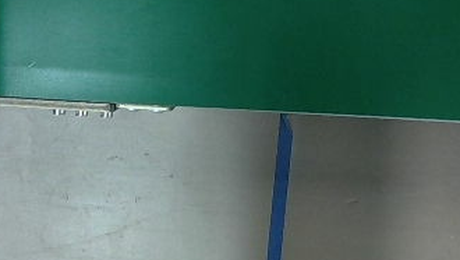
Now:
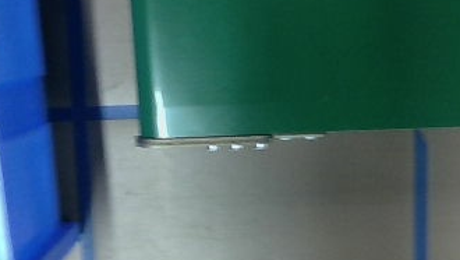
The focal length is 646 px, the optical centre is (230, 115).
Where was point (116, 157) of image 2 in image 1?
out of view
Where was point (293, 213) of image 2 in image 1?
[152, 189]
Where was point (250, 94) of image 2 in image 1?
[98, 61]
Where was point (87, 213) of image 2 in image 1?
out of view
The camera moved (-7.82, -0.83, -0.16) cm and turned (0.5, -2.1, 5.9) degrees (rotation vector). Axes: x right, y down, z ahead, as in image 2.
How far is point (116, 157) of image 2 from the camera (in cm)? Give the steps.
In image 1: out of view, so can't triangulate
Estimated depth ~ 46.0 cm
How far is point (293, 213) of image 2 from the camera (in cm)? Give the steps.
In image 1: (152, 189)
Lens distortion: small
With the camera's turn undone = (152, 189) rotated by (-0.5, 2.1, -5.9) degrees = (184, 201)
Shift in x = 184 - 293 = -109 px
Pixels from centre = 184 - 230 = -46 px
Depth = (focal length * move right - pixels from centre * move ahead) / shift = (646 * (-7.82) - (-46) * (-0.16)) / (-109) = (-5051.72 - 7.36) / (-109) = -5059.08 / (-109) = 46.4 cm
